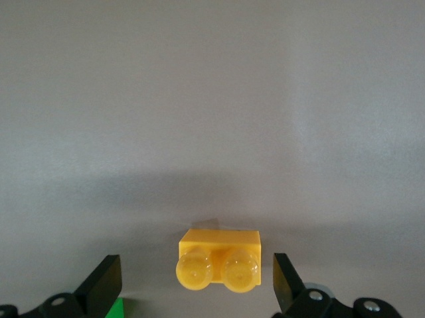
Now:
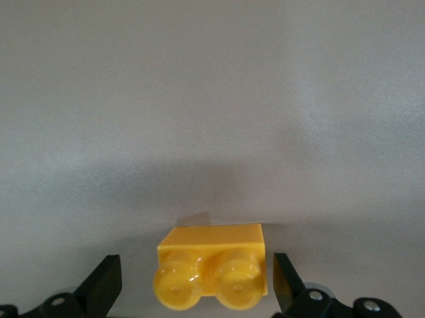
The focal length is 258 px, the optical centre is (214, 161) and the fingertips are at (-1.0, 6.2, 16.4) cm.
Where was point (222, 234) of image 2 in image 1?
[228, 236]
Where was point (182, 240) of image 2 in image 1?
[197, 238]
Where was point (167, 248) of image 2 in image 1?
[186, 243]
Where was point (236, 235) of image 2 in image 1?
[239, 238]
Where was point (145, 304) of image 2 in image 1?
[163, 287]
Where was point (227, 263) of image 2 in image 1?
[232, 257]
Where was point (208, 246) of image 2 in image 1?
[218, 244]
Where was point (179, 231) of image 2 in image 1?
[194, 232]
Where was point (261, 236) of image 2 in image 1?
[259, 239]
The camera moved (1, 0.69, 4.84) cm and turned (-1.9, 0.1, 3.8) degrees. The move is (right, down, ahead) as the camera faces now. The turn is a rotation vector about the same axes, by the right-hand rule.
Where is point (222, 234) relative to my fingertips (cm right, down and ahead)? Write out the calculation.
In image 1: (228, 236)
Lens distortion: small
Corrected for the turn = (228, 236) rotated by (1.9, -0.1, -3.8) degrees = (232, 226)
Disparity in x = 232 - 222 = 10 px
Pixels from centre = 232 - 214 = 18 px
Depth = (focal length × move right - pixels from centre × move ahead) / disparity = (258 × 1 - 18 × 4.84) / 10 = (258 - 87.12) / 10 = 170.88 / 10 = 17.1 cm
Right of the camera = (x - centre x) × depth / focal length = (222 - 214) × 17.1 / 258 = 0.5 cm
Down from the camera = (y - centre y) × depth / focal length = (234 - 161) × 17.1 / 258 = 4.8 cm
Offset = (right, down, depth) - fingertips = (0.5, 4.8, 17.1) - (-1.0, 6.2, 16.4) = (1.5, -1.4, 0.7) cm
Between the fingers? maybe
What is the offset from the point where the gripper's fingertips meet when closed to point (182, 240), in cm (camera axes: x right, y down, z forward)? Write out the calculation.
In image 1: (197, 238)
Lens distortion: small
Corrected for the turn = (197, 238) rotated by (1.9, -0.1, -3.8) degrees = (202, 230)
Disparity in x = 202 - 182 = 20 px
Pixels from centre = 202 - 214 = -12 px
Depth = (focal length × move right - pixels from centre × move ahead) / disparity = (258 × 1 - (-12) × 4.84) / 20 = (258 - (-58.08)) / 20 = 316.08 / 20 = 15.8 cm
Right of the camera = (x - centre x) × depth / focal length = (182 - 214) × 15.8 / 258 = -2.0 cm
Down from the camera = (y - centre y) × depth / focal length = (240 - 161) × 15.8 / 258 = 4.8 cm
Offset = (right, down, depth) - fingertips = (-2.0, 4.8, 15.8) - (-1.0, 6.2, 16.4) = (-1.0, -1.4, -0.6) cm
Between the fingers? maybe
